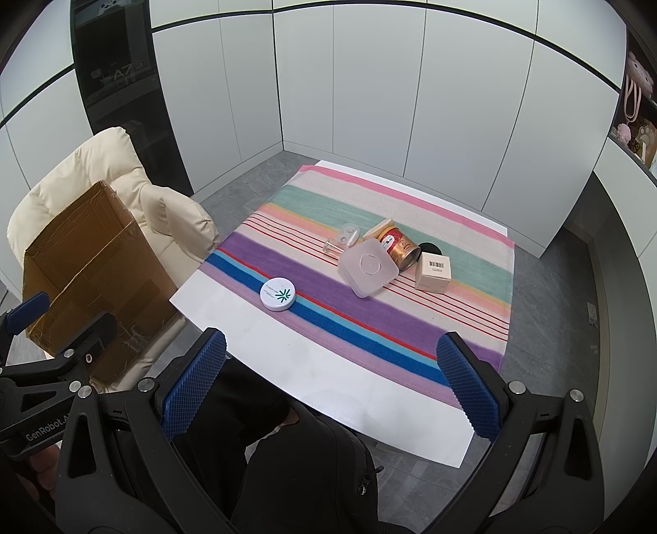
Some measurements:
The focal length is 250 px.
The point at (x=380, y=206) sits 55.2 centimeters from the camera.
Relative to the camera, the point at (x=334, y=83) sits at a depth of 111.9 centimeters.
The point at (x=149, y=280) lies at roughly 33.8 centimeters from the camera.
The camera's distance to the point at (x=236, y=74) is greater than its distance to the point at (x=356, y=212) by 50.5 centimeters.
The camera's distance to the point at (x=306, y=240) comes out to 48.1 centimeters.
